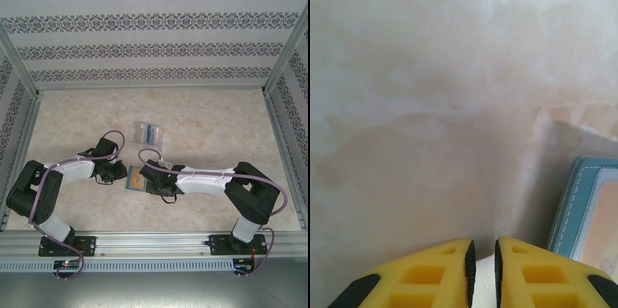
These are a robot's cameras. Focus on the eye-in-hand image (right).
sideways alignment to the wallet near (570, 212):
right: 3 centimetres
